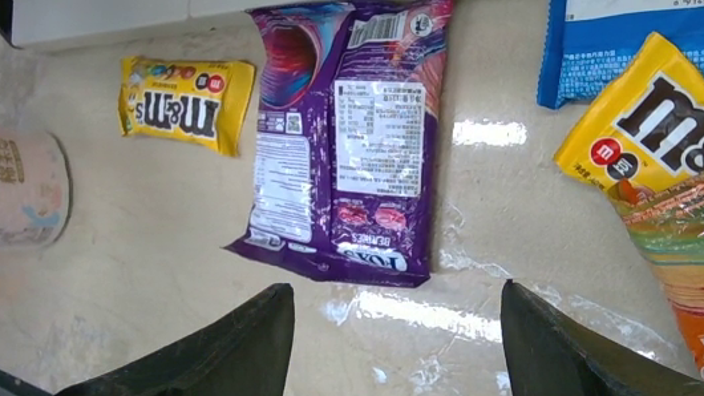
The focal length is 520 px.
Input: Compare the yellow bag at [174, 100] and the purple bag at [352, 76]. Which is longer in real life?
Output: purple bag
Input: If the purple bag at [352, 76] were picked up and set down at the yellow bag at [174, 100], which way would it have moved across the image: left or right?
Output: left
